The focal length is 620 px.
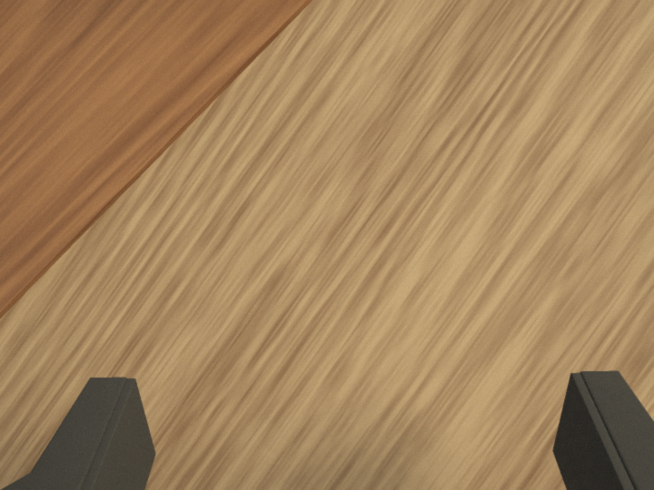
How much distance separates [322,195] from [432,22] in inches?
1.90

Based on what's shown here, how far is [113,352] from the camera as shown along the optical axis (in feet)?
0.486

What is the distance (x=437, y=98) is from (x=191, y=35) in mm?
61

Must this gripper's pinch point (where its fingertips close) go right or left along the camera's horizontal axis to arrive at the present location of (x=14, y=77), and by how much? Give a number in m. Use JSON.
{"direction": "left", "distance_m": 0.083}

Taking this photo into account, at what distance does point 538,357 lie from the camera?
135 mm

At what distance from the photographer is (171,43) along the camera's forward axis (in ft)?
0.494

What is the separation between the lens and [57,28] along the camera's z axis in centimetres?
15.5

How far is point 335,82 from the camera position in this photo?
5.78 inches

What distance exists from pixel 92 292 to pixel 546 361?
107 mm

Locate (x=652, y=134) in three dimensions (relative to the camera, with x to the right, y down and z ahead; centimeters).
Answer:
(7.2, -2.4, 13.6)

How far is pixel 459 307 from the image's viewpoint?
13.8 cm

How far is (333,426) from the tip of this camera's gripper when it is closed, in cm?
3.8

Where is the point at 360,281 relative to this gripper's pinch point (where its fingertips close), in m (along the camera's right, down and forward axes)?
(0.004, -0.020, 0.038)

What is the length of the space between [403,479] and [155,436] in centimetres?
5.8

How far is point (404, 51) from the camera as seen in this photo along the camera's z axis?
0.145m

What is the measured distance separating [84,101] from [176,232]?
0.132 ft

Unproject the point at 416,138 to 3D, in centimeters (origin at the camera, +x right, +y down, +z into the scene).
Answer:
(2.1, -2.5, 14.3)

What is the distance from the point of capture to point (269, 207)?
0.480ft

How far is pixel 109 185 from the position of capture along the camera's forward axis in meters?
0.149

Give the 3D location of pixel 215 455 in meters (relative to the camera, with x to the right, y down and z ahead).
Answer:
(-0.026, 0.049, 0.143)
